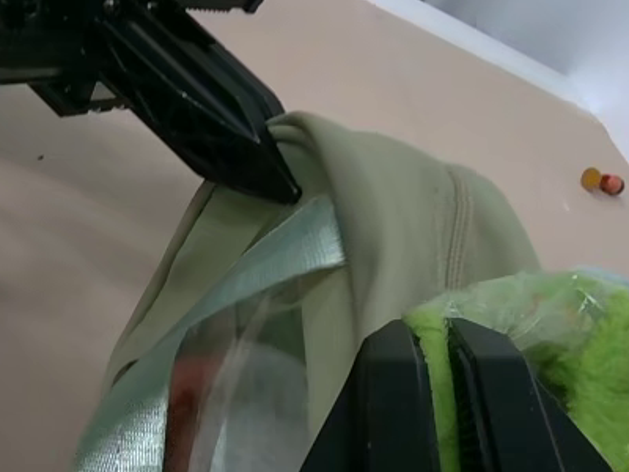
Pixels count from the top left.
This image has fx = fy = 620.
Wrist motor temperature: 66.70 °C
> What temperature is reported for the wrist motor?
66.70 °C
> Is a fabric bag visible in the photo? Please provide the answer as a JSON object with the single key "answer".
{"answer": "yes"}
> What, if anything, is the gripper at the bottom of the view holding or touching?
The gripper is holding a bright green, fuzzy item in clear plastic.
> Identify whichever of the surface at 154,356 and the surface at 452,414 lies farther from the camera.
the surface at 154,356
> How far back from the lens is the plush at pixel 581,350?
10.0 cm
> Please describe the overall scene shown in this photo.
A khaki fabric bag stands open on a pale, pinkish-beige surface, with a black gripper at the upper left against its rim. In the foreground, black gripper fingers hold a bright green, fuzzy item in clear plastic beside the bag. Two small rounded objects, one orange-yellow and one red, lie on the surface at the right.
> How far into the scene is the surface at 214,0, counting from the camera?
22.5 cm
